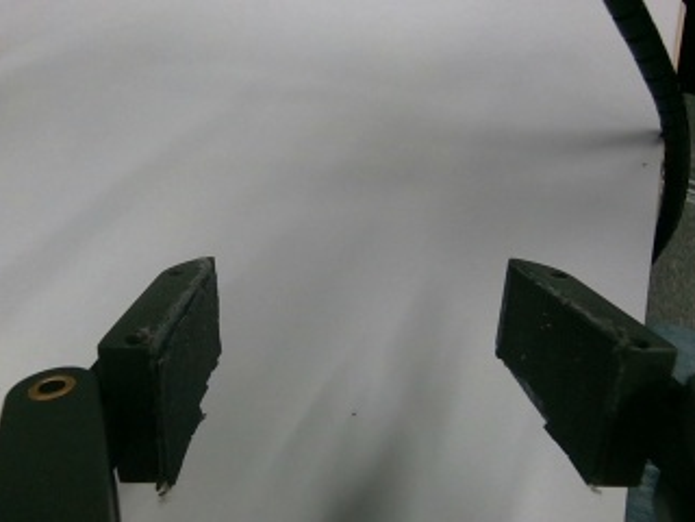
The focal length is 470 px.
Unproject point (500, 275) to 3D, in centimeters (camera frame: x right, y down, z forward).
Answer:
(5.8, 0.5, 18.3)

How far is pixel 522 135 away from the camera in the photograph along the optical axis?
23.8cm

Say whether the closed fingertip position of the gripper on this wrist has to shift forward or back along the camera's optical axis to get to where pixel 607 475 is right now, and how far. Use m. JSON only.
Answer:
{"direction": "back", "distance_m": 0.038}

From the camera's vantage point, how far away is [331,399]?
147mm

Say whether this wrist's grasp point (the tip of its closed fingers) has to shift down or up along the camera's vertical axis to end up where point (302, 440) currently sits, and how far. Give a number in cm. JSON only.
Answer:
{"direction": "down", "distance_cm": 4.5}

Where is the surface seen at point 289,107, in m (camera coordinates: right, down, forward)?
(-0.030, -0.079, 0.241)

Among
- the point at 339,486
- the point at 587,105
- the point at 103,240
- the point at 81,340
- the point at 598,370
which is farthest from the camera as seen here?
the point at 587,105

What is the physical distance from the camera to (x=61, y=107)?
0.229m

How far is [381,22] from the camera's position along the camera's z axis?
0.994ft

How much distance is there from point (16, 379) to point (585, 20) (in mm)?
373

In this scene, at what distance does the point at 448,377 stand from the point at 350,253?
59 millimetres

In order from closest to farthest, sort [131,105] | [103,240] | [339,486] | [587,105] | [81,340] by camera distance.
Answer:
[339,486] → [81,340] → [103,240] → [131,105] → [587,105]

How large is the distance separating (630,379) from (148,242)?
164mm

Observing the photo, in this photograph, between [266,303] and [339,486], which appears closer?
[339,486]

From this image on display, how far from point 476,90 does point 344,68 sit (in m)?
0.074

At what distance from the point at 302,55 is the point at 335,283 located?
16.3 cm

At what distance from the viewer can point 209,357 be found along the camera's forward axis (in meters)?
0.092

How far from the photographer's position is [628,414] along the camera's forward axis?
7.3 centimetres

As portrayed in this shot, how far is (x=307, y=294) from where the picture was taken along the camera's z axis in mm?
171

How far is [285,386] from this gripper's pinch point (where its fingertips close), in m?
0.052

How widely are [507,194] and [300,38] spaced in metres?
0.163

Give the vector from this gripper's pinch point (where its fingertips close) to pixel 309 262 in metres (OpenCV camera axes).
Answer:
(-0.018, -0.007, 0.066)

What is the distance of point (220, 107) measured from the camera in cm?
23.7

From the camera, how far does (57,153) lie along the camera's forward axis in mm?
208

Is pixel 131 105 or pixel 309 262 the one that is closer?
pixel 309 262

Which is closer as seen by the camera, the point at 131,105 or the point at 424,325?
the point at 424,325

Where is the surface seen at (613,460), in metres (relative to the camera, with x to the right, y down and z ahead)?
(0.041, 0.031, 0.075)
